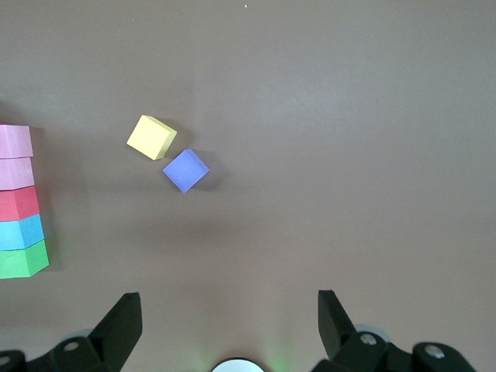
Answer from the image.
### If a gripper meant to grasp the rightmost of the purple block seen at (x=14, y=136) or the yellow cube seen at (x=152, y=137) in the image slipped onto the other one, which did it end up grasping?
the purple block

### Tap the yellow cube seen at (x=152, y=137) on its side nearest the purple block seen at (x=14, y=136). Does it scoot right or left as the camera sees it?
right

### For someone facing the lens head-on, which arm, left or right, would have to reach across their body to touch the pale pink block seen at (x=16, y=170)?
left

